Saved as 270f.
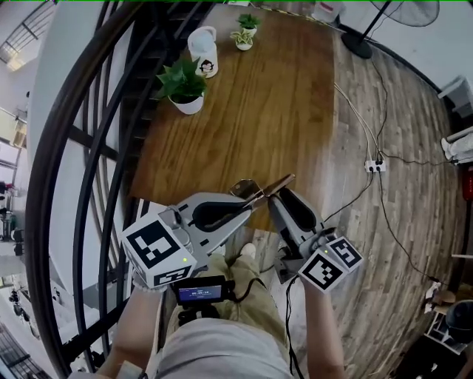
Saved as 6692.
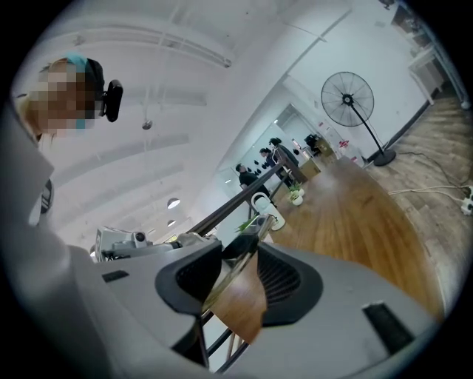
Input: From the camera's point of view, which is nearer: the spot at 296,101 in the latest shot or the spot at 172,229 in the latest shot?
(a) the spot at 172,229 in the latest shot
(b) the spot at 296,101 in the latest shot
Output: b
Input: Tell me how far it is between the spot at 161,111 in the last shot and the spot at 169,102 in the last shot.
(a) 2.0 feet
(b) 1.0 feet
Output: b
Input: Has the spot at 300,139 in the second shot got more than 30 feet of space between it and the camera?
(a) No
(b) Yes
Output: a
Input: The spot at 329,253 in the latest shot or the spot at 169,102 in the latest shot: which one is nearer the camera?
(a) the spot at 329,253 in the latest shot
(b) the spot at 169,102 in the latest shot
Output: a
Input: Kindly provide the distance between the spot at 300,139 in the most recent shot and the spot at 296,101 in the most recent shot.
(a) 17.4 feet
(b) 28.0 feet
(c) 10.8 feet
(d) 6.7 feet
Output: c
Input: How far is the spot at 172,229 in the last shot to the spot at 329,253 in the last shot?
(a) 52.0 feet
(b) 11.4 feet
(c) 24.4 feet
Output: c
